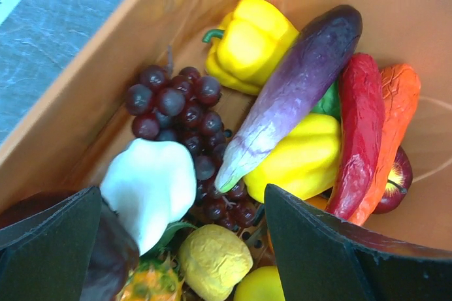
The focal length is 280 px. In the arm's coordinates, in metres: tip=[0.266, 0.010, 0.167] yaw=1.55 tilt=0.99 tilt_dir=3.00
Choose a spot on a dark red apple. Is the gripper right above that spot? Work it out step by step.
Dark red apple: pixel (401, 175)
Where the gripper would land: (168, 190)
Error right in the image ≈ 0.195 m
Error up in the image ≈ 0.010 m
Image right, in the arm's axes = (cos(yaw), sin(yaw)) = (cos(1.55), sin(1.55)) = (0.021, 1.000)
Image up, in the arm's axes = (-sin(yaw), cos(yaw)) = (-1.000, 0.021)
Move = error right · image right + error up · image up = 0.195 · (0.021, 1.000) + 0.010 · (-1.000, 0.021) = (-0.006, 0.195) m
Goal = tip + move = (0.266, 0.010) + (-0.006, 0.195) = (0.260, 0.205) m
Distance to move = √((-0.006)² + 0.195²) = 0.195 m
Lined up (within 0.02 m)? 0.195 ≥ 0.02, so no
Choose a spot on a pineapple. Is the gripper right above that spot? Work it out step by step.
Pineapple: pixel (151, 294)
Where the gripper would land: (168, 190)
Error right in the image ≈ -0.012 m
Error up in the image ≈ -0.070 m
Image right, in the arm's axes = (cos(yaw), sin(yaw)) = (cos(1.55), sin(1.55)) = (0.021, 1.000)
Image up, in the arm's axes = (-sin(yaw), cos(yaw)) = (-1.000, 0.021)
Move = error right · image right + error up · image up = -0.012 · (0.021, 1.000) + (-0.070) · (-1.000, 0.021) = (0.070, -0.013) m
Goal = tip + move = (0.266, 0.010) + (0.070, -0.013) = (0.336, -0.003) m
Distance to move = √(0.070² + (-0.013)²) = 0.071 m
Lined up (within 0.02 m)? 0.071 ≥ 0.02, so no
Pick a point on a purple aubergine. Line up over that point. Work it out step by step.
Purple aubergine: pixel (316, 58)
Where the gripper would land: (168, 190)
Error right in the image ≈ 0.105 m
Error up in the image ≈ 0.095 m
Image right, in the arm's axes = (cos(yaw), sin(yaw)) = (cos(1.55), sin(1.55)) = (0.021, 1.000)
Image up, in the arm's axes = (-sin(yaw), cos(yaw)) = (-1.000, 0.021)
Move = error right · image right + error up · image up = 0.105 · (0.021, 1.000) + 0.095 · (-1.000, 0.021) = (-0.093, 0.107) m
Goal = tip + move = (0.266, 0.010) + (-0.093, 0.107) = (0.173, 0.117) m
Distance to move = √((-0.093)² + 0.107²) = 0.142 m
Lined up before the move (within 0.02 m)? 0.142 ≥ 0.02, so no
